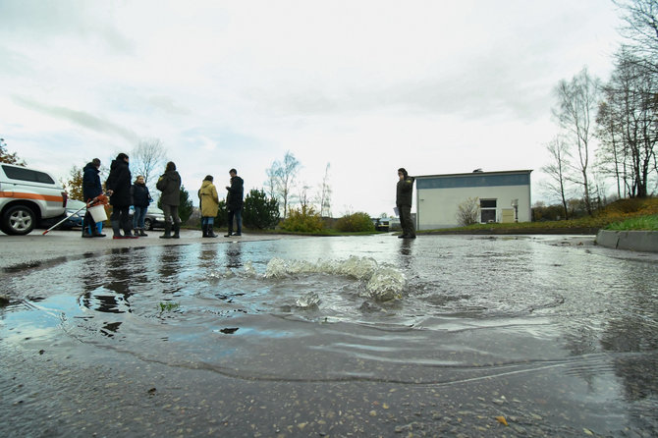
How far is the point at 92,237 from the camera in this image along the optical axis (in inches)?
360

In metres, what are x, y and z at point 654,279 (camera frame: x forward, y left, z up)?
(3.03, -2.85, -0.53)

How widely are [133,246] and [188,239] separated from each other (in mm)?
3161

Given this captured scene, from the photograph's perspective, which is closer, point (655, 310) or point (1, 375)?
point (1, 375)

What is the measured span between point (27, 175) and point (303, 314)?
11161 millimetres

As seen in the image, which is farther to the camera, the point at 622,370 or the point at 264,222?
the point at 264,222

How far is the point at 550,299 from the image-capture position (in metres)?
2.25

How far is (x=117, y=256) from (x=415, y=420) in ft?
17.1

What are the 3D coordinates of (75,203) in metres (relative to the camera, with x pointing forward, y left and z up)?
(16.06, 11.80, 0.71)

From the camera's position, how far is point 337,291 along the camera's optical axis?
2518 mm

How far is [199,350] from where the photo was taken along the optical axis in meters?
1.37

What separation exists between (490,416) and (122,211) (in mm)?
10100

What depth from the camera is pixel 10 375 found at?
1.14 m

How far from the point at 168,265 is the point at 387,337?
3256mm

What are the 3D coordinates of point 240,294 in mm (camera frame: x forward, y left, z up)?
(2414, 621, -525)

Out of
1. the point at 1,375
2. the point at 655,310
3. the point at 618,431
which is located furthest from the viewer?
the point at 655,310

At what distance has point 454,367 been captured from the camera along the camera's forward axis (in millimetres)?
1215

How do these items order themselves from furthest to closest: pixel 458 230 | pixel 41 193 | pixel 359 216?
pixel 359 216, pixel 458 230, pixel 41 193

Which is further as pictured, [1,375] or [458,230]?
[458,230]

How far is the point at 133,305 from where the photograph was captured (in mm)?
2057

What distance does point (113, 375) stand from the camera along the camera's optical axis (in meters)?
1.15

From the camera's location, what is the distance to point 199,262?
433cm

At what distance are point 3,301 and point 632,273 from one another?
5165 millimetres
